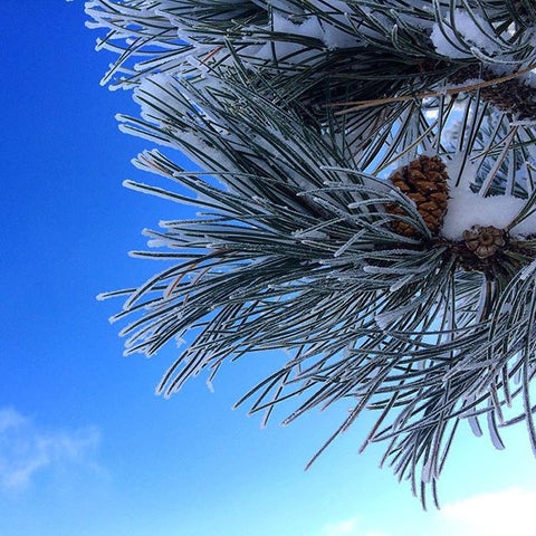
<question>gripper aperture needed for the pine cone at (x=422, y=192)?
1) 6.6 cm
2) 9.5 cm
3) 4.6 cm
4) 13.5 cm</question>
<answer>3)</answer>
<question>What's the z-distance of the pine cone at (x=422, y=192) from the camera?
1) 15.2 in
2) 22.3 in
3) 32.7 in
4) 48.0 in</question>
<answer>3)</answer>
